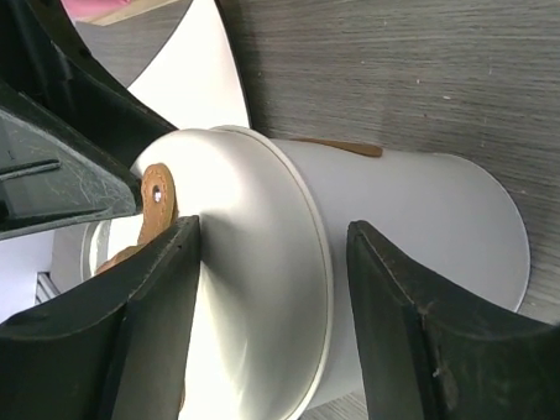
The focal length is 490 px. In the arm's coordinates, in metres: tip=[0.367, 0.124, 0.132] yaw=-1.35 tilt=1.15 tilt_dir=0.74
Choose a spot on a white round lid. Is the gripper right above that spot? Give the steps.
White round lid: at (262, 319)
Where the gripper would land: (275, 229)
Gap right in the image ≈ 0.010 m (measured in the arm's xy plane; from this camera angle, the point appears left of the landing spot)
Gap up in the image ≈ -0.023 m
Image right, in the arm's axes = (cos(yaw), sin(yaw)) = (cos(-1.35), sin(-1.35)) = (0.219, -0.976)
Image up, in the arm's axes = (-sin(yaw), cos(yaw)) = (0.976, 0.219)
Move = gap right * image right + gap up * image up = 0.010 * (0.219, -0.976) + (-0.023) * (0.976, 0.219) = (-0.020, -0.015) m
Target = tip + move = (0.367, 0.124) + (-0.020, -0.015) = (0.347, 0.109) m
Length of the move = sqrt((-0.020)^2 + (-0.015)^2) = 0.025 m
Lined up (within 0.02 m)? 0.025 >= 0.02, so no
